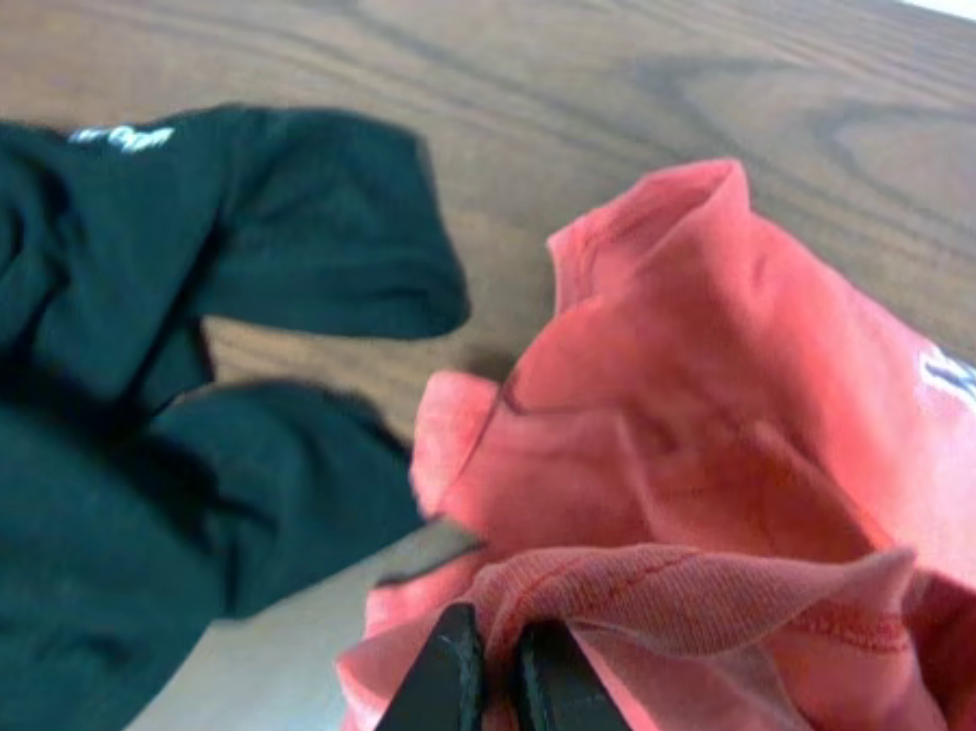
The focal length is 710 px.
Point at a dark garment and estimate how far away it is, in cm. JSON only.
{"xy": [50, 517], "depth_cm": 24.9}
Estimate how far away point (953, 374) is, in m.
0.292
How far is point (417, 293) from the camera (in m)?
0.311
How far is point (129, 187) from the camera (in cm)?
30.3
